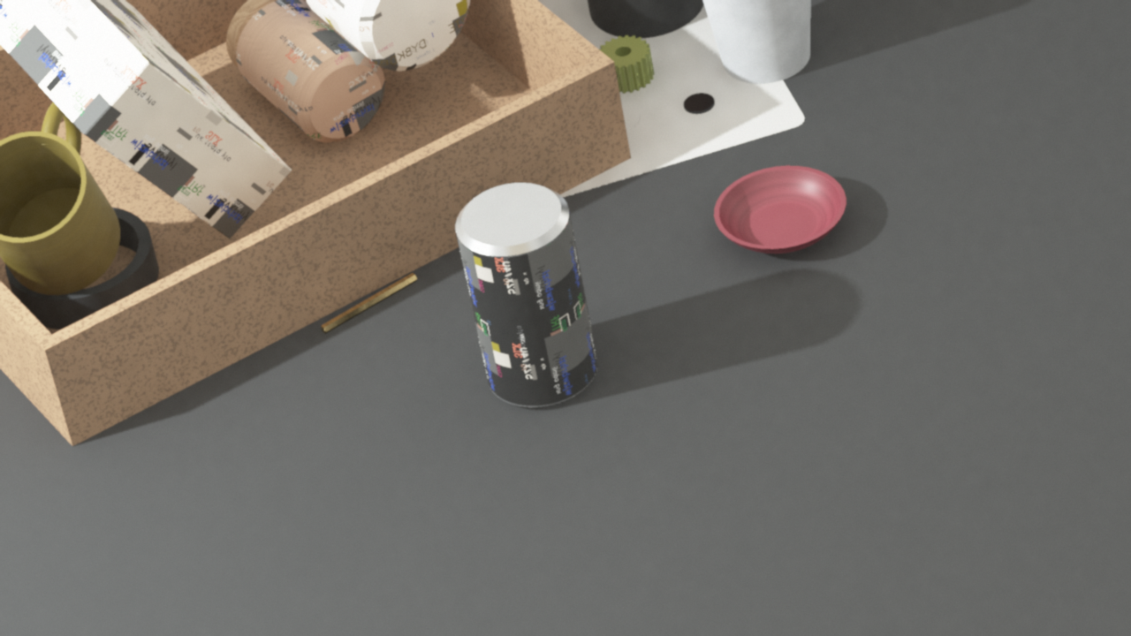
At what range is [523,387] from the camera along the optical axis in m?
2.63

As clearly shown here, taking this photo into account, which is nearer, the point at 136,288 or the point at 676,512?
the point at 676,512

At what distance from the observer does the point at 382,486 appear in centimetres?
260.7

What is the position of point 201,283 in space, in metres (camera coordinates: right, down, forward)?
(-0.215, -0.020, 2.670)

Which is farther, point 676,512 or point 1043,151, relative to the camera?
point 1043,151

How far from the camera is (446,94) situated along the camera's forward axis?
2.89 metres

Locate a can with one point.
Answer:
[527,294]

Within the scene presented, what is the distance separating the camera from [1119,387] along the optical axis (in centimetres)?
257.7

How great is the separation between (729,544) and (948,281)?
0.25 meters

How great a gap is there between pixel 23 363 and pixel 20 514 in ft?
0.34

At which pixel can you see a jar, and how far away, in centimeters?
[305,68], 283.0 centimeters

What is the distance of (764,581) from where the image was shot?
2.50 meters

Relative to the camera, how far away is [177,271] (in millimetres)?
2668

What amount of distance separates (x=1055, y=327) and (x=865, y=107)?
25.4cm

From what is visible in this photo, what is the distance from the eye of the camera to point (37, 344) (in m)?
2.64

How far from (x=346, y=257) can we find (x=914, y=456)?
1.266 feet

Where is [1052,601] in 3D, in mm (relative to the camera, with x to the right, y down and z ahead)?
(264, 154, 2450)

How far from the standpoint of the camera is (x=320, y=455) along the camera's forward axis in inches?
103.80
